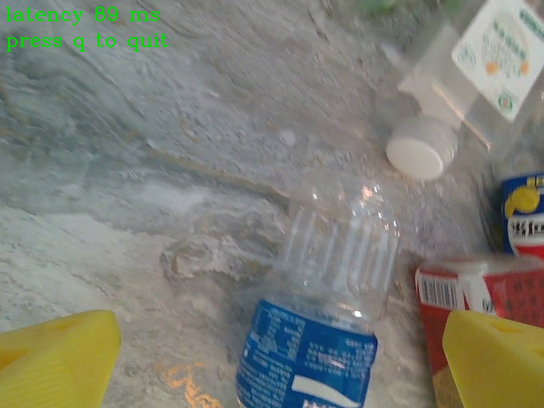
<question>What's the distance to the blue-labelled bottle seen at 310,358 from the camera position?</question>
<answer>141 millimetres</answer>
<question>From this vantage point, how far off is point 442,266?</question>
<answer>205 millimetres</answer>
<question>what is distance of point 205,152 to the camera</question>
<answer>198 millimetres</answer>
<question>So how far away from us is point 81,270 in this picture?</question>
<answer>171 millimetres</answer>
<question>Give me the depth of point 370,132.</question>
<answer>238 millimetres</answer>
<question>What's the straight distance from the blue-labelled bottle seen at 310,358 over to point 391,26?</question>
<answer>245 millimetres</answer>
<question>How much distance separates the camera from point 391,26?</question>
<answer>256 millimetres</answer>
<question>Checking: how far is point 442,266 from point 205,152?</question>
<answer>161 millimetres</answer>
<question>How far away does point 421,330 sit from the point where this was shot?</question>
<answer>232 millimetres</answer>
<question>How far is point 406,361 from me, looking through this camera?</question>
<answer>225 millimetres</answer>
